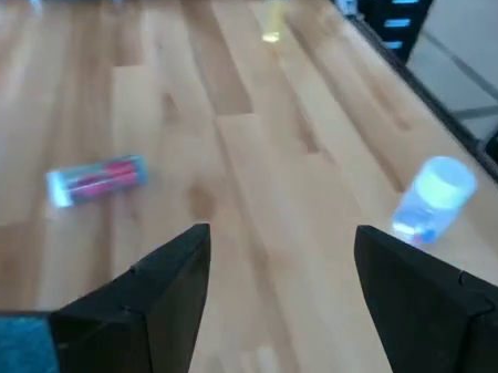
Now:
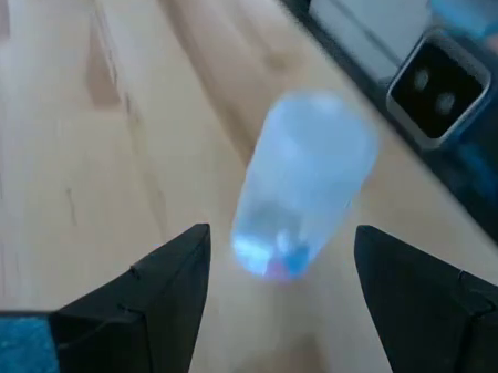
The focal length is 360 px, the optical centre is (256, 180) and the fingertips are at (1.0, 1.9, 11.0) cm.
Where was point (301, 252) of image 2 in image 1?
[430, 233]
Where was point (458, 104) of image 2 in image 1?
out of view
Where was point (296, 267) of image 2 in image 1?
[427, 240]
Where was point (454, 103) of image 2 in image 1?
out of view
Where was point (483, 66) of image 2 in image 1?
out of view
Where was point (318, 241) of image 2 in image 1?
[439, 229]
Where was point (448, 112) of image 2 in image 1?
out of view
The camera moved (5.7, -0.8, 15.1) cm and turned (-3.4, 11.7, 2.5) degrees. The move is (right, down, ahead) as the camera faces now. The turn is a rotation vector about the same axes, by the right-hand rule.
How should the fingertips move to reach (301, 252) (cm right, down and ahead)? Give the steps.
Same point in image 1: (430, 233)
Lens distortion: small
With the camera's turn undone = (430, 233) rotated by (3.4, -11.7, -2.5) degrees = (347, 203)
Disparity in y = 203 - 252 = -49 px
Pixels from centre = 203 - 180 = 23 px
Depth = (focal length · move down - pixels from centre · move ahead) / disparity = (360 · (-0.8) - 23 · 15.1) / (-49) = (-288 - 347.3) / (-49) = -635.3 / (-49) = 13.0 cm
Right of the camera = (x - centre x) · depth / focal length = (301 - 256) · 13.0 / 360 = 1.6 cm
Down from the camera = (y - centre y) · depth / focal length = (252 - 180) · 13.0 / 360 = 2.6 cm
Offset = (right, down, depth) - fingertips = (1.6, 2.6, 13.0) - (1.0, 1.9, 11.0) = (0.6, 0.7, 2.0) cm
Between the fingers? no
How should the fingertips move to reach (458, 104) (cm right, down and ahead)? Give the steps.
Same point in image 1: out of view, so can't triangulate
Depth ≈ 16.9 cm
Right of the camera = (x - centre x) · depth / focal length = (458 - 256) · 16.9 / 360 = 9.5 cm
Down from the camera = (y - centre y) · depth / focal length = (104 - 180) · 16.9 / 360 = -3.6 cm
Offset = (right, down, depth) - fingertips = (9.5, -3.6, 16.9) - (1.0, 1.9, 11.0) = (8.5, -5.5, 5.9) cm
Between the fingers? no
